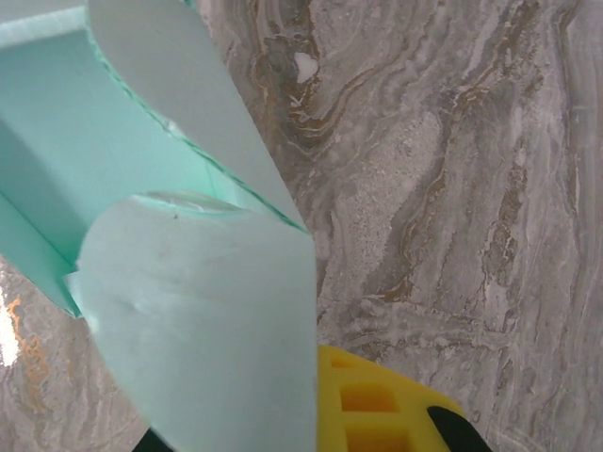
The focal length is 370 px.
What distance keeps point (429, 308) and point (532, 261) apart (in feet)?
0.45

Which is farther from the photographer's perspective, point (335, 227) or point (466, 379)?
point (466, 379)

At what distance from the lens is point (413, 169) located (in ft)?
1.03

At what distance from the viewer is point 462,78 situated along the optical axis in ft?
1.05

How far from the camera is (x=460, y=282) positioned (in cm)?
34.8

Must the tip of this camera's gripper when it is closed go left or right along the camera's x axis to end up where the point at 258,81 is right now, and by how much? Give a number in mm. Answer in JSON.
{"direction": "left", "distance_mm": 32}

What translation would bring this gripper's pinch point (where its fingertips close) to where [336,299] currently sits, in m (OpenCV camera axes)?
(0.027, 0.025, 0.208)

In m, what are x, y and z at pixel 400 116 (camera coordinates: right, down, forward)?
(0.081, -0.091, 0.303)

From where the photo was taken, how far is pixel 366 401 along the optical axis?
7.2cm

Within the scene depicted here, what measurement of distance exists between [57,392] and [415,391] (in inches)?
10.00

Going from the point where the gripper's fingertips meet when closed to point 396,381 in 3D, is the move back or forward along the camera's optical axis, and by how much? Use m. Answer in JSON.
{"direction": "back", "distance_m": 0.022}

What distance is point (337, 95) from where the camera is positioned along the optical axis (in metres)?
0.28

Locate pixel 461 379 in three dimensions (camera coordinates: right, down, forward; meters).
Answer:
(0.158, 0.152, 0.363)

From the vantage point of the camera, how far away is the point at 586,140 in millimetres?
390

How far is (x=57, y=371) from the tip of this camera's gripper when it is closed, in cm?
21.7

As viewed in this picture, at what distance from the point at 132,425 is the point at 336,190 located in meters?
0.22

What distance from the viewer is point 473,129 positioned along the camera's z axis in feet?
1.09

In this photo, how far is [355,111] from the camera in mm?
288

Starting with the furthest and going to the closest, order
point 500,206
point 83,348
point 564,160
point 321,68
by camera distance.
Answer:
point 564,160 → point 500,206 → point 321,68 → point 83,348

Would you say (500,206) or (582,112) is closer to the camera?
(500,206)

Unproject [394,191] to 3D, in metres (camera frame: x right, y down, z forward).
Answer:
(0.077, -0.029, 0.309)

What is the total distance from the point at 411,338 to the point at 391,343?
21mm

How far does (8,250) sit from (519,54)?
41.6 cm

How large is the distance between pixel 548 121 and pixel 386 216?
0.21m

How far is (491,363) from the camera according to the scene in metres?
0.38

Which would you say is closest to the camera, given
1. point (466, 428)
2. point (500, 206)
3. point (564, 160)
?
point (466, 428)

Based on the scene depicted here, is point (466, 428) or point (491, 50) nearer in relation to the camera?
point (466, 428)
